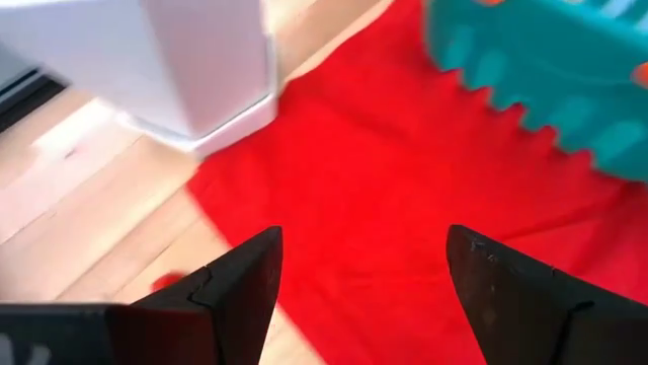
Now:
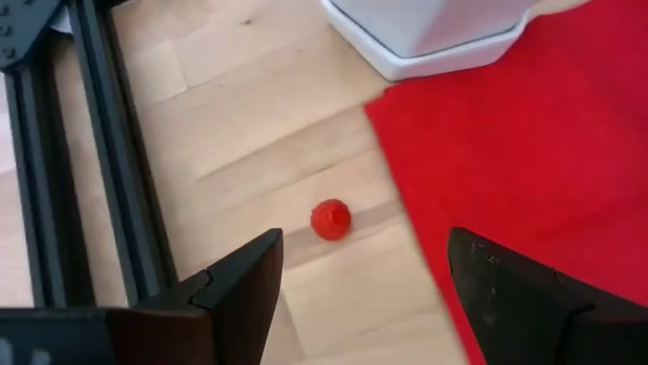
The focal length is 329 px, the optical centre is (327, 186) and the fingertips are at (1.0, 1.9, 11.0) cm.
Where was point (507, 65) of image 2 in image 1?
[284, 120]
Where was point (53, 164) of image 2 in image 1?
out of view
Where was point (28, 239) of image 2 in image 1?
out of view
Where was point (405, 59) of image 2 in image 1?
[200, 139]
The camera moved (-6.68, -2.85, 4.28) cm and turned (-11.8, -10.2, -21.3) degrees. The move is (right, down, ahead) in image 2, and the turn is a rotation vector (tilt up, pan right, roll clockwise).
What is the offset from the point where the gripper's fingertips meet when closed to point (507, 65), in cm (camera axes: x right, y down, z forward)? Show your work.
In image 1: (284, 120)
Lens distortion: small
Corrected for the turn = (284, 120) rotated by (11.8, 10.2, 21.3) degrees = (383, 46)
Shift in x = 383 - 507 = -124 px
Pixels from centre = 383 - 327 = 56 px
Depth = (focal length · move right - pixels from centre · move ahead) / shift = (329 · (-6.68) - 56 · 4.28) / (-124) = (-2197.72 - 239.68) / (-124) = -2437.4 / (-124) = 19.7 cm
Right of the camera = (x - centre x) · depth / focal length = (507 - 327) · 19.7 / 329 = 10.8 cm
Down from the camera = (y - centre y) · depth / focal length = (65 - 186) · 19.7 / 329 = -7.2 cm
From the fingertips = (right, down, depth) - fingertips = (10.8, -7.2, 19.7) - (1.0, 1.9, 11.0) = (9.8, -9.1, 8.7) cm
Between the fingers? no
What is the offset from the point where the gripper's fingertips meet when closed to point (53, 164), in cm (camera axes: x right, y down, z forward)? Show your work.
In image 1: out of view, so can't triangulate
Estimated depth ≈ 19.7 cm
Right of the camera ≈ -16.6 cm
Down from the camera ≈ -1.3 cm
From the fingertips = (right, down, depth) - fingertips = (-16.6, -1.3, 19.7) - (1.0, 1.9, 11.0) = (-17.6, -3.2, 8.7) cm
Between the fingers? no
